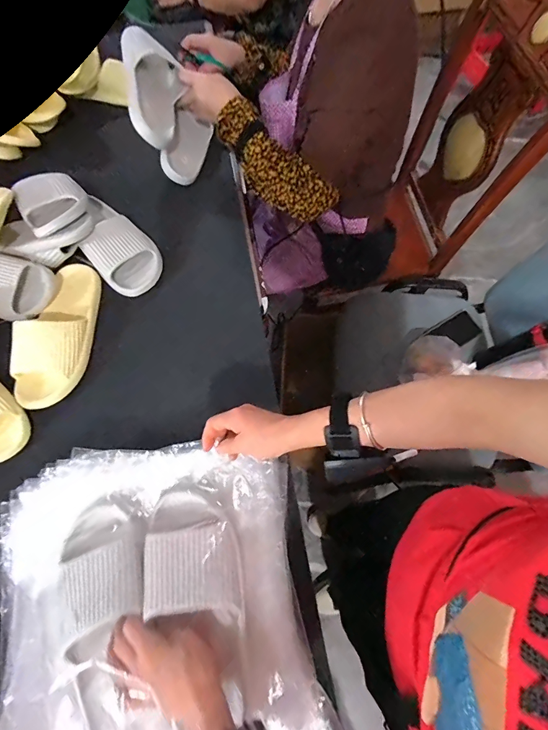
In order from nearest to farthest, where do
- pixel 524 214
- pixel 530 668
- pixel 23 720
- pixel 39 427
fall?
pixel 530 668 < pixel 23 720 < pixel 39 427 < pixel 524 214

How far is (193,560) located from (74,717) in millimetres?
169

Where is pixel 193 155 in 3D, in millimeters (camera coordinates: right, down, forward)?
(-170, -439, 771)

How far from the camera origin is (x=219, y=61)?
79.2cm

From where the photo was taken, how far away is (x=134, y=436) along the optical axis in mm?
622

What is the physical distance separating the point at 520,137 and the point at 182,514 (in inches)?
40.24

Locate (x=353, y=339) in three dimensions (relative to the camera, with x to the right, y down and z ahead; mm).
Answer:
(237, -77, 1103)

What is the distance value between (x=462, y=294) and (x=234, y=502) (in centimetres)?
86.6

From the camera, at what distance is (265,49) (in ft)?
2.842

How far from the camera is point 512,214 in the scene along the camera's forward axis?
1.669 metres

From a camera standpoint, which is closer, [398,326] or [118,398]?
[118,398]

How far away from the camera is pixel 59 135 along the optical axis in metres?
0.851

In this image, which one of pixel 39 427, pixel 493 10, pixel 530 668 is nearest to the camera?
pixel 530 668

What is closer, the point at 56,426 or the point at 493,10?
the point at 56,426

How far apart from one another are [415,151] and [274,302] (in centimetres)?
64.0

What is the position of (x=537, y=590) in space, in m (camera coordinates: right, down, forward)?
(0.125, 0.107, 0.175)

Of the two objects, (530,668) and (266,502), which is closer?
(530,668)

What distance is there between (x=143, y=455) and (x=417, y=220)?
1.108 metres

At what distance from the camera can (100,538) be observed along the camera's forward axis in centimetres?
45.4

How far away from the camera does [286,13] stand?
46.80 inches

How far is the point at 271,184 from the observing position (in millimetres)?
704

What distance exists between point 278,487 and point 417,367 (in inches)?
20.88

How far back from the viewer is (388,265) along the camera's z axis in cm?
104.7
